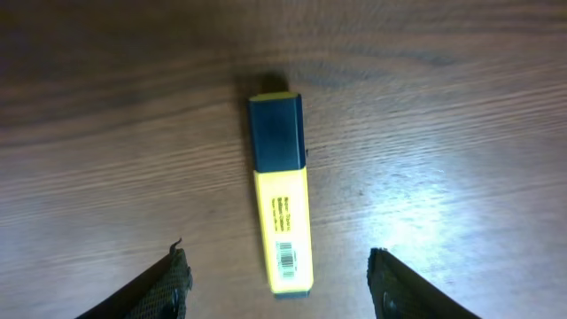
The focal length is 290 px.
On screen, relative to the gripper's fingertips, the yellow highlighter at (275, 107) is higher.
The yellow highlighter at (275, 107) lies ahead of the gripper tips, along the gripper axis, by 5.0 cm.
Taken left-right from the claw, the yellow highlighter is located 0.3 cm left.
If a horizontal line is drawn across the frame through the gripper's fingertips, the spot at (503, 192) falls above it.
